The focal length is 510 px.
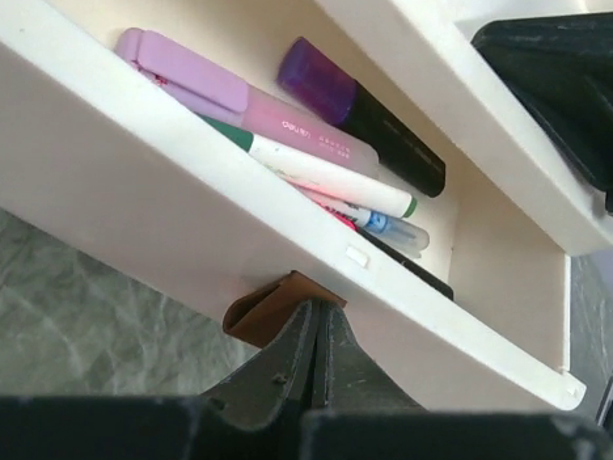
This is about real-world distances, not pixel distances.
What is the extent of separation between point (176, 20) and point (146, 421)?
0.600 feet

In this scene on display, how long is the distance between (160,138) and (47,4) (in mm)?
31

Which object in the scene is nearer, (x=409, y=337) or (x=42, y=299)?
(x=409, y=337)

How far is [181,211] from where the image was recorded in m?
0.128

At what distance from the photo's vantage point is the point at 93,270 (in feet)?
1.049

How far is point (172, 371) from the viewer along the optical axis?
33.2cm

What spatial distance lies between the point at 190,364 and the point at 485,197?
0.214 metres

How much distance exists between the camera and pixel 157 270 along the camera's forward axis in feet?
0.506

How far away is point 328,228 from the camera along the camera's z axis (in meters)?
0.134

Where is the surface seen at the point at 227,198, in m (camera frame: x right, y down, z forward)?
(-0.018, -0.007, 0.119)

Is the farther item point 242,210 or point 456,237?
point 456,237

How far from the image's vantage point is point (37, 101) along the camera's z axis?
107 millimetres

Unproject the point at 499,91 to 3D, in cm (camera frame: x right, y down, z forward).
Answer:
(6.5, -4.7, 17.0)

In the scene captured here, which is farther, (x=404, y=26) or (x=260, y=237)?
(x=404, y=26)

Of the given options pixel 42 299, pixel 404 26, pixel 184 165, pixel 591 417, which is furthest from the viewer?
pixel 591 417

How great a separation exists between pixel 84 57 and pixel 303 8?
0.141 m

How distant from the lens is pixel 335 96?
0.215 meters

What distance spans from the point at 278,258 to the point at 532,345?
0.138m

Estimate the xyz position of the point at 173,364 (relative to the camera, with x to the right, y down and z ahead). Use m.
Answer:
(-0.085, 0.087, 0.334)

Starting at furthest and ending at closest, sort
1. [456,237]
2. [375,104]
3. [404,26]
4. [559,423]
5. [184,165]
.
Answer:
[456,237] → [375,104] → [404,26] → [184,165] → [559,423]

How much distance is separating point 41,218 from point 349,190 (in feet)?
0.357

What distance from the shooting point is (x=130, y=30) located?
167mm

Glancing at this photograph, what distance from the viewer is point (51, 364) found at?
0.954ft
